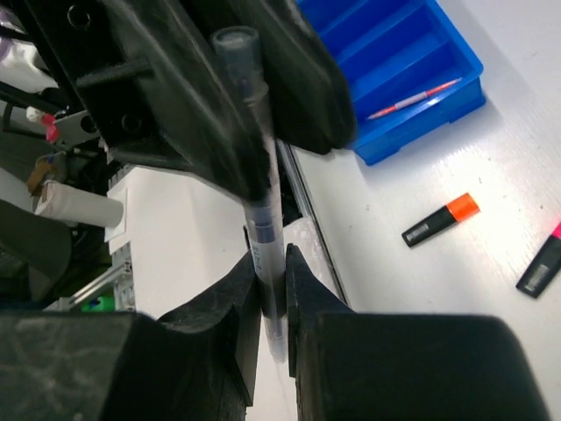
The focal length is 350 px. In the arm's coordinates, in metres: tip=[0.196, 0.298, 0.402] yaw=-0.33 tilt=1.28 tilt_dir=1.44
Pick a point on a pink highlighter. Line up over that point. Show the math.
Pink highlighter: pixel (544, 267)
Going straight down, the gripper lands at: (444, 307)
Offset right in the image ≈ 0.117 m
Offset up in the image ≈ 0.039 m
Image right, in the arm's axes = (cos(yaw), sin(yaw)) = (cos(-0.33), sin(-0.33)) = (0.946, -0.324)
Image up, in the arm's axes = (-sin(yaw), cos(yaw)) = (0.324, 0.946)
Move = offset right × image right + offset up × image up = 0.117 × (0.946, -0.324) + 0.039 × (0.324, 0.946) = (0.123, -0.001) m
Goal = tip + move = (0.196, 0.298) + (0.123, -0.001) = (0.319, 0.297) m
Length of the move = √(0.123² + (-0.001)²) = 0.123 m
Lined up before moving (within 0.02 m)? 0.123 ≥ 0.02, so no
